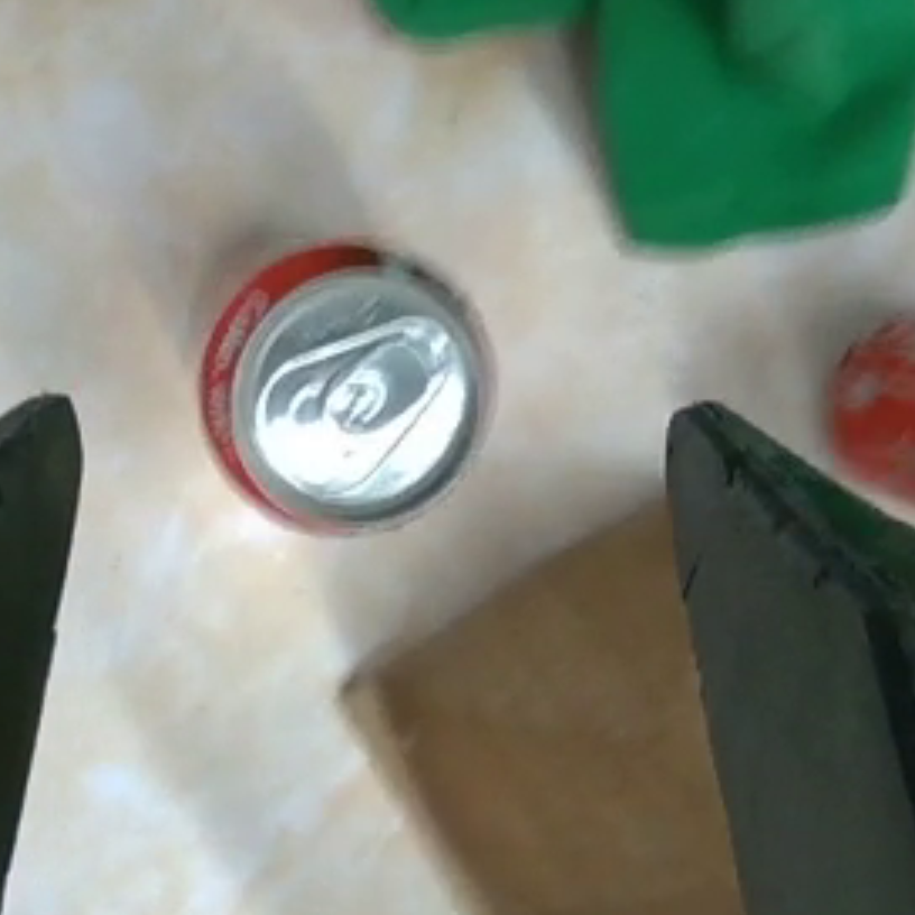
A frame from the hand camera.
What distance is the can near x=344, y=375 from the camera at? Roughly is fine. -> 11 inches
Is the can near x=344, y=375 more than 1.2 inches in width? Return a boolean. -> true
